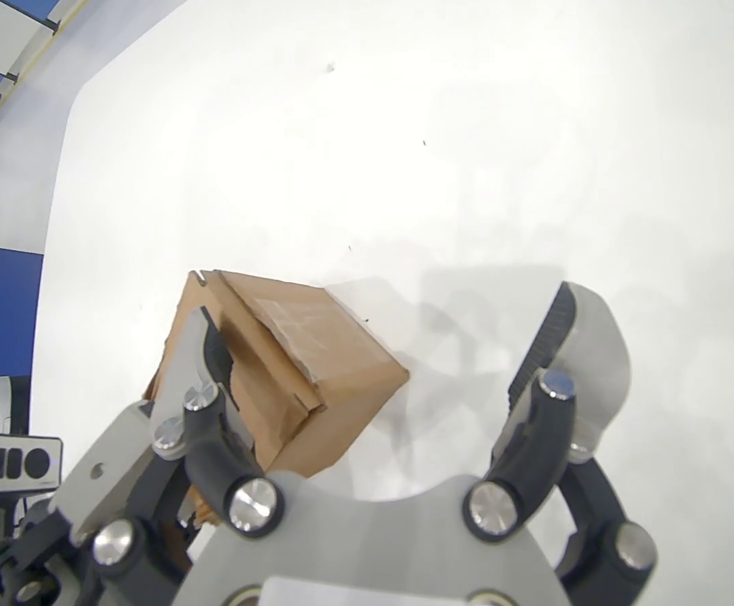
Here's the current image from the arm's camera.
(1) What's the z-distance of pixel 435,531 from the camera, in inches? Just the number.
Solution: 2.2
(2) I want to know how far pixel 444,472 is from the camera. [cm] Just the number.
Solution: 16.6
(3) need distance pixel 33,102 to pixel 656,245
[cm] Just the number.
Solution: 468.2
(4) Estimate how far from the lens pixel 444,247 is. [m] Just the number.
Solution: 0.176
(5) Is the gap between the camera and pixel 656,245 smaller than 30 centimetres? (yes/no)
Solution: yes
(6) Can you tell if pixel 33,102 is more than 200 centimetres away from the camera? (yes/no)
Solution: yes
